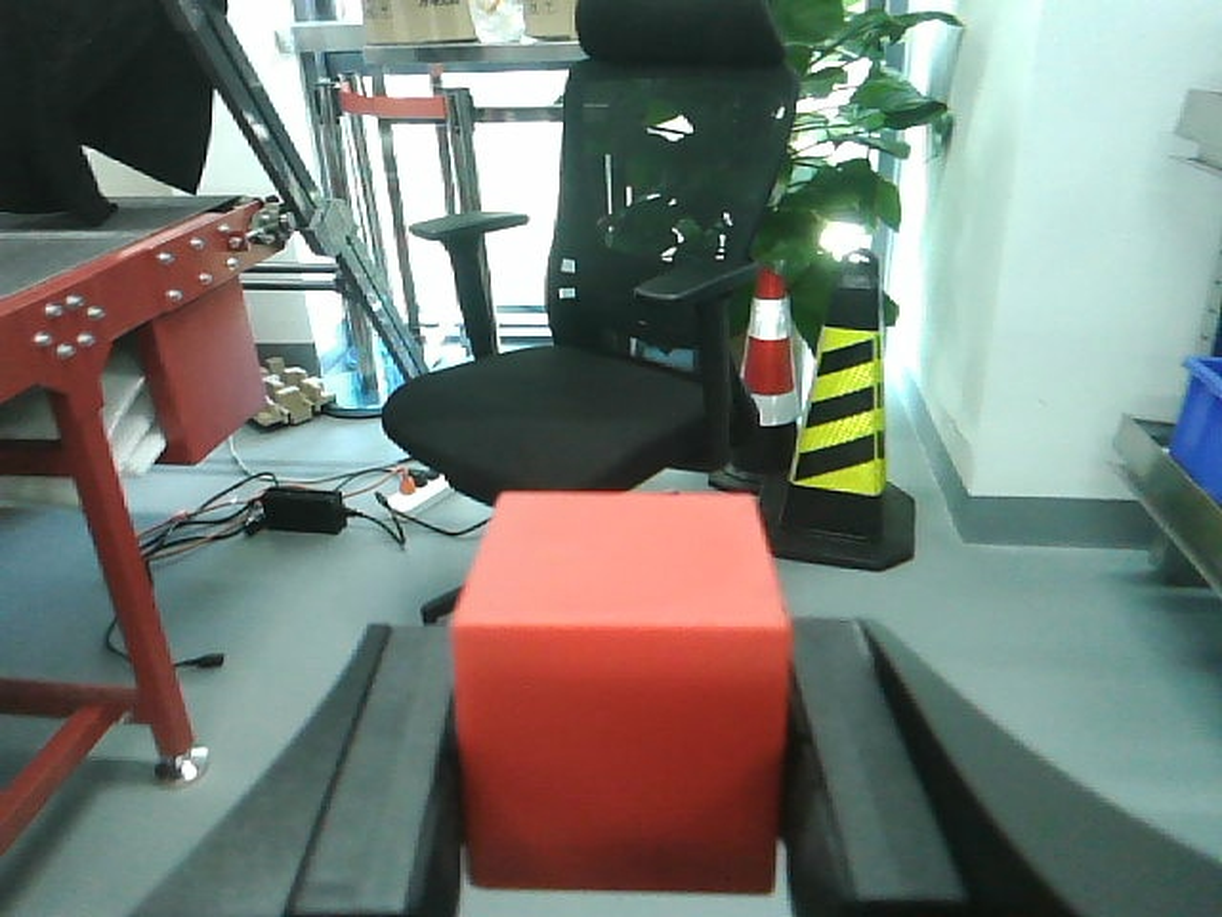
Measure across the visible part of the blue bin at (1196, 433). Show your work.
True size ≈ 19.0 cm
Edge pixels: (1196, 358), (1196, 480)
Size in the image = 480 − 358 = 122 px
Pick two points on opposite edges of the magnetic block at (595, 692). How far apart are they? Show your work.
True size ≈ 3.0 cm
Edge pixels: (457, 692), (787, 692)
Size in the image = 787 − 457 = 330 px
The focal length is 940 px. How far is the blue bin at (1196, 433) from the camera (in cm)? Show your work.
Distance = focal length × true size / size in the image = 940 × 19.0 / 122 = 146.4 cm
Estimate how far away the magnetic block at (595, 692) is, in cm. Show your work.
Distance = focal length × true size / size in the image = 940 × 3.0 / 330 = 8.5 cm
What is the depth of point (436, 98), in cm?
219.8
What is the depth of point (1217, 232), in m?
1.575
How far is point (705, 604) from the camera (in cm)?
8.6
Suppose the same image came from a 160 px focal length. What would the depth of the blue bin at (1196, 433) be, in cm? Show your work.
Distance = focal length × true size / size in the image = 160 × 19.0 / 122 = 24.9 cm
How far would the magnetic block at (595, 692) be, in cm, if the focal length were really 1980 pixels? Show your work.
Distance = focal length × true size / size in the image = 1980 × 3.0 / 330 = 18.0 cm
